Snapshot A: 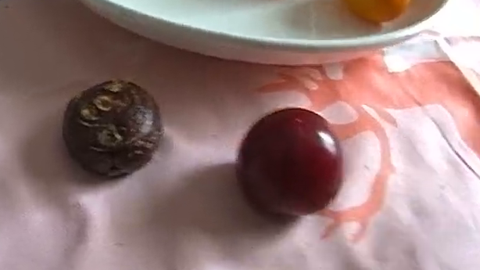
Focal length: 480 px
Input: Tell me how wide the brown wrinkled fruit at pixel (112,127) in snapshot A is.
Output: 0.038 metres
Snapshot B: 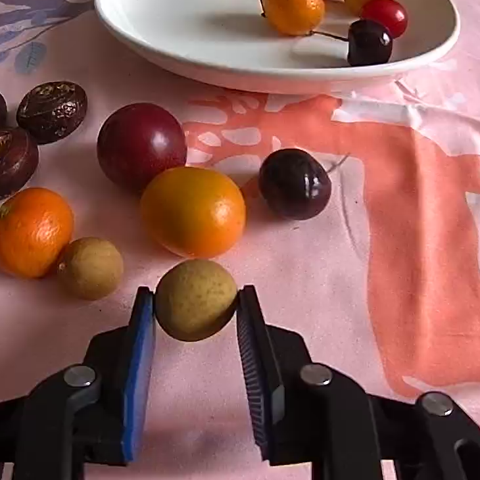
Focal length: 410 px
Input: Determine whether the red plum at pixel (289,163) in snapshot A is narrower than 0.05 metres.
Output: Yep
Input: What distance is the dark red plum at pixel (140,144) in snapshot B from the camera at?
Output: 0.164 metres
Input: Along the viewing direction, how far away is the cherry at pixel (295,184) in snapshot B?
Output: 0.153 metres
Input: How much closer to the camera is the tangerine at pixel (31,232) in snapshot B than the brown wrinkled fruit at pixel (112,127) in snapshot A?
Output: 0.034 metres
